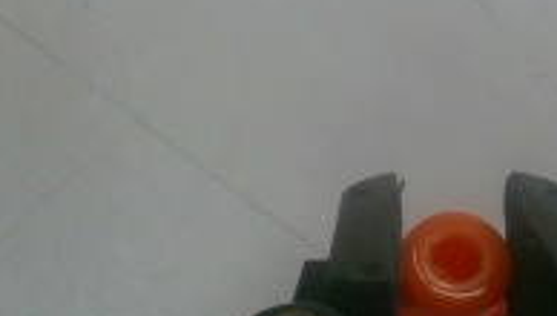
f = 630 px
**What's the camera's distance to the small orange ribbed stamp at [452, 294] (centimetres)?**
8.6 cm.

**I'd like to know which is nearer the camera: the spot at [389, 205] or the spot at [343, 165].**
The spot at [389, 205].

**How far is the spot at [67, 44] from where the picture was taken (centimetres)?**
18.1 cm.

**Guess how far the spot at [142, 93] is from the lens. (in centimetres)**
16.9 cm.

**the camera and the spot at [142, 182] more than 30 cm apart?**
No.

